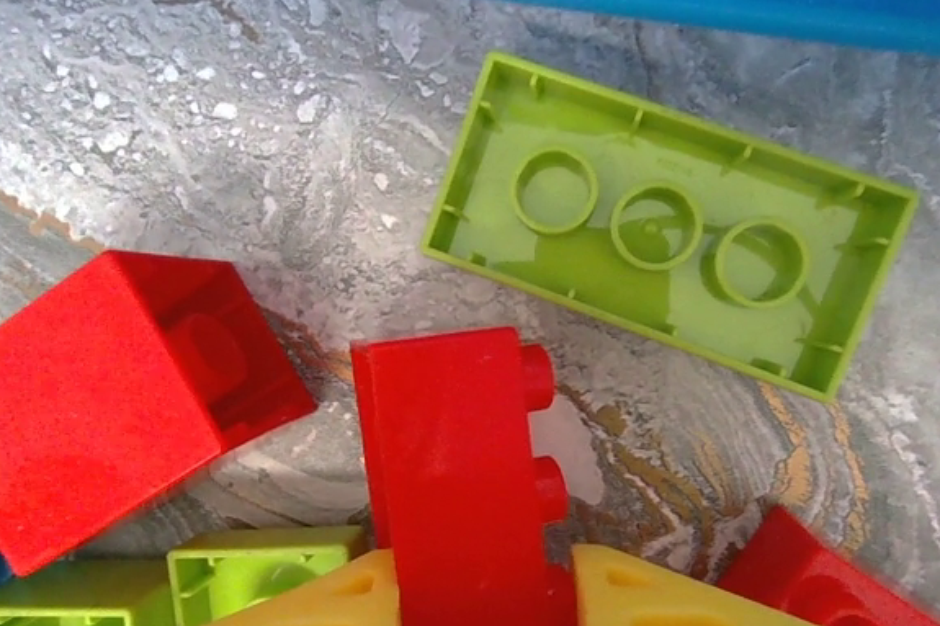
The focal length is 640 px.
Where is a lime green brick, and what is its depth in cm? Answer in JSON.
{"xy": [226, 569], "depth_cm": 11.0}
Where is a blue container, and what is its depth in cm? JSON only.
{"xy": [934, 0], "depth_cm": 7.0}
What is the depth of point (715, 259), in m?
0.09
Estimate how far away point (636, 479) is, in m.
0.11
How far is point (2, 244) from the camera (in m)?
0.12
